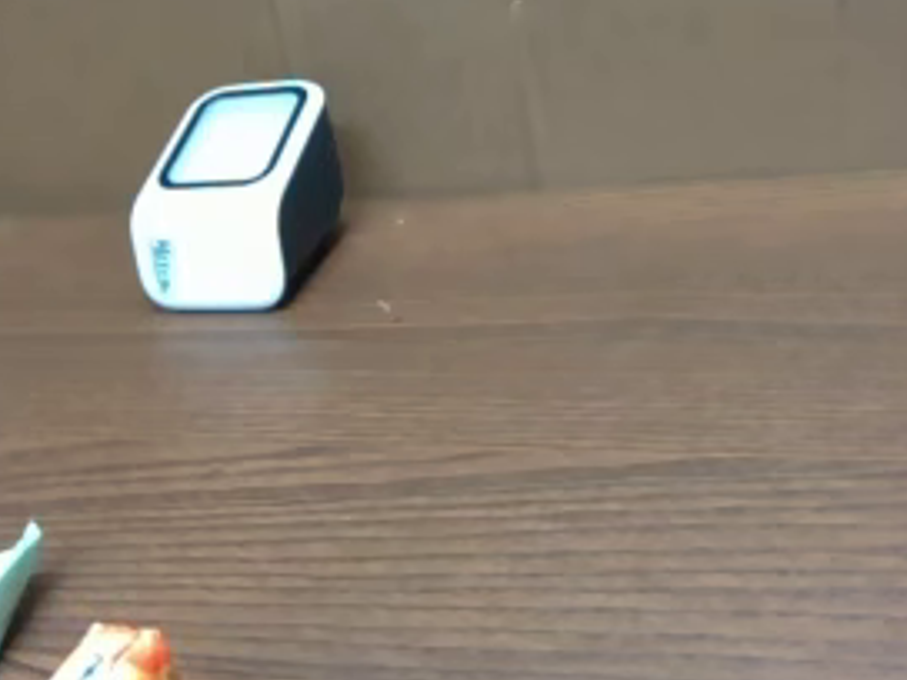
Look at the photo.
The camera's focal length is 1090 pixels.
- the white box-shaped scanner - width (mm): 114
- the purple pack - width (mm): not in the image
